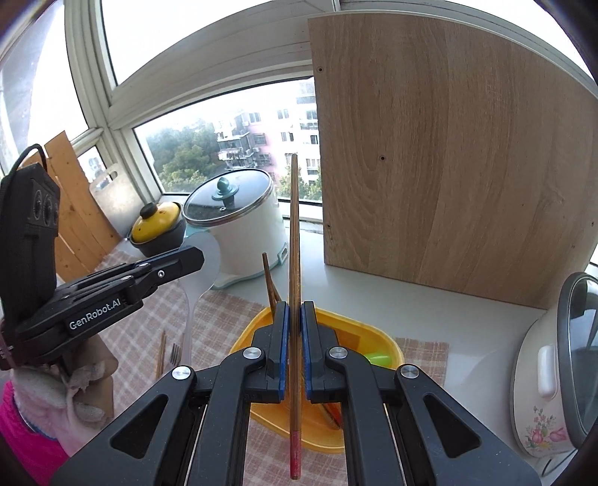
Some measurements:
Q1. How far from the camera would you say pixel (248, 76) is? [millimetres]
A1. 310 mm

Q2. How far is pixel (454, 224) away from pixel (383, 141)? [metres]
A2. 0.155 m

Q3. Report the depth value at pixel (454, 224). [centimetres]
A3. 27.1 cm

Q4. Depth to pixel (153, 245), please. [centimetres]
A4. 46.6 cm

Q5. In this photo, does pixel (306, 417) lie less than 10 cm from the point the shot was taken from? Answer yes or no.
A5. no

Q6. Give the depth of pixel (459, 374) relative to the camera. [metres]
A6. 0.233 m

